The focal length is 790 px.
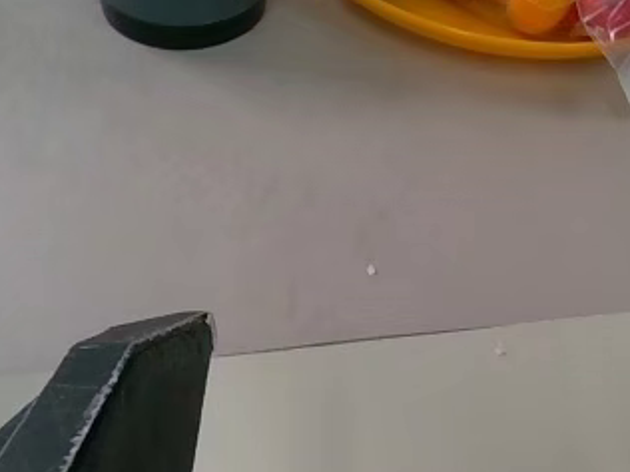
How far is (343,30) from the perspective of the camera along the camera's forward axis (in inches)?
13.66

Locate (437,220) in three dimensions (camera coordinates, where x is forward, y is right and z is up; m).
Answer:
(0.274, 0.043, 0.006)

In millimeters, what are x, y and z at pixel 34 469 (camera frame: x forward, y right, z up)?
(62, -21, -18)

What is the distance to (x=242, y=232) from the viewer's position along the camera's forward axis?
269 millimetres

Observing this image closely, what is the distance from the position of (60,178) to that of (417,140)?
12.7 cm

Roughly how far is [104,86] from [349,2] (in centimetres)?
11.5

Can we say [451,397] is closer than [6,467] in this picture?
No

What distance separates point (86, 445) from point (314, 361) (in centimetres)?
16.9

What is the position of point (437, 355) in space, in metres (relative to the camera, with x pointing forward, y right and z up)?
(0.232, 0.037, -0.035)

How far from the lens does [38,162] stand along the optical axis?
0.947ft

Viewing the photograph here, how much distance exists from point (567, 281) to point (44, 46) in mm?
223

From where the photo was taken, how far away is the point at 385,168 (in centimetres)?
29.0

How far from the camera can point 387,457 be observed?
0.679 ft

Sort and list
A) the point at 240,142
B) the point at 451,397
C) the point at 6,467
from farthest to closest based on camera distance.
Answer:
the point at 240,142, the point at 451,397, the point at 6,467

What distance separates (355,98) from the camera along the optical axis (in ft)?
1.041

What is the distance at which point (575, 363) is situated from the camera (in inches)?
9.02

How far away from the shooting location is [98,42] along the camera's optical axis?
1.100ft

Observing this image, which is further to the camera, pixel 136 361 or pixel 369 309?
pixel 369 309

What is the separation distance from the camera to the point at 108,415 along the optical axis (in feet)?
0.223

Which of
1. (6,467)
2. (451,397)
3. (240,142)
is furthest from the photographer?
(240,142)

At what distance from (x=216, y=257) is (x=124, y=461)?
0.632ft

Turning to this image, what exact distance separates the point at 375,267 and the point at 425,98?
92 mm

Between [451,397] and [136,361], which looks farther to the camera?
[451,397]
